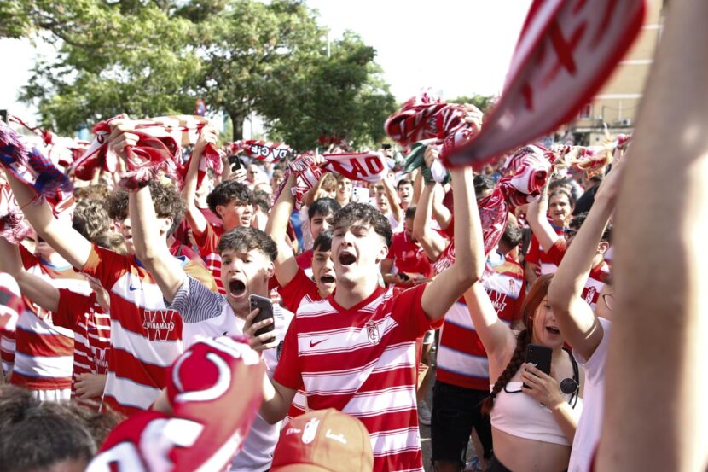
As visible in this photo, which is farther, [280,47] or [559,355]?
[280,47]

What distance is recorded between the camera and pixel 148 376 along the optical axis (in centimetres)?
328

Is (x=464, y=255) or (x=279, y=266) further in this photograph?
(x=279, y=266)

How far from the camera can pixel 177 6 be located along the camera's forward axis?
33.3 m

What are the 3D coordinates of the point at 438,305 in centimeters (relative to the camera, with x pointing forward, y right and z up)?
(268, 33, -27)

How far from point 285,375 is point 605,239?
2.36 m

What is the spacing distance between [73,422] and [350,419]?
30.8 inches

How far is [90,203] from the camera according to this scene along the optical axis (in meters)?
4.64

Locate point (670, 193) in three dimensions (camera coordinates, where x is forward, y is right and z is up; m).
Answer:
(0.72, 0.34, 0.05)

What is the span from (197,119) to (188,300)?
97 cm

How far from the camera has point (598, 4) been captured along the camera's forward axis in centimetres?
82

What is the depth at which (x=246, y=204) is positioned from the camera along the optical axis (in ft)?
17.5

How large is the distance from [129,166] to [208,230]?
100 inches

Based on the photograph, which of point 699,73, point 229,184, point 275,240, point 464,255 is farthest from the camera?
point 229,184

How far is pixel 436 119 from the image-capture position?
2599 millimetres

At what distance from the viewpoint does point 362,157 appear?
153 inches

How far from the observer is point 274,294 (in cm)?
459

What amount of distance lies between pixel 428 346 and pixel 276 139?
30035mm

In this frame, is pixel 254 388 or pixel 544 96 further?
pixel 254 388

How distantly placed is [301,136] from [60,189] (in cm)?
3079

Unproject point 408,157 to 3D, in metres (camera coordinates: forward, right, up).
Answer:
(2.92, 0.23, 0.33)

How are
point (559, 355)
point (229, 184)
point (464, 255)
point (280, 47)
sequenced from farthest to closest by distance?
point (280, 47), point (229, 184), point (559, 355), point (464, 255)

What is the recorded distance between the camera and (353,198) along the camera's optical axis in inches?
332
